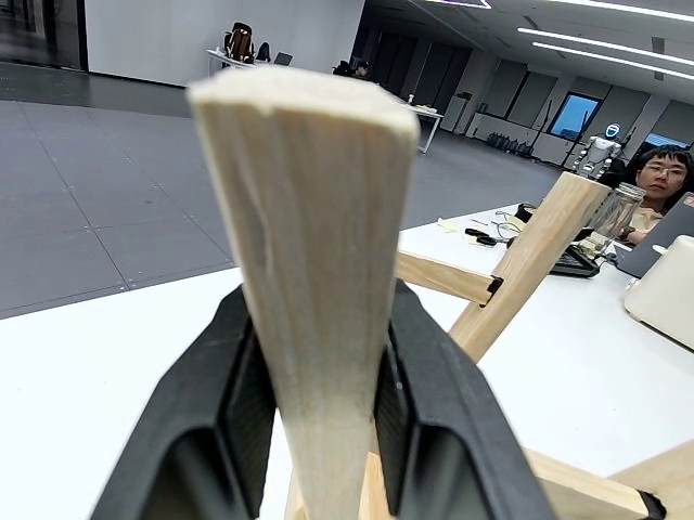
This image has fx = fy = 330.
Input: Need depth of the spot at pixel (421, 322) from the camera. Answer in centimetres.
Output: 6.8 centimetres
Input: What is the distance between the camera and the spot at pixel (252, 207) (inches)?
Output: 2.1 inches
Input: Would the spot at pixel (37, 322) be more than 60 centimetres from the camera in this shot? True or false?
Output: false
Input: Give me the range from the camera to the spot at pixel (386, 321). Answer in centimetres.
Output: 6.2 centimetres
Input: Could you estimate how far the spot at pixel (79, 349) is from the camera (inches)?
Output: 10.9 inches
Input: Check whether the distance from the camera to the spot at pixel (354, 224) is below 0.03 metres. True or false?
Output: false
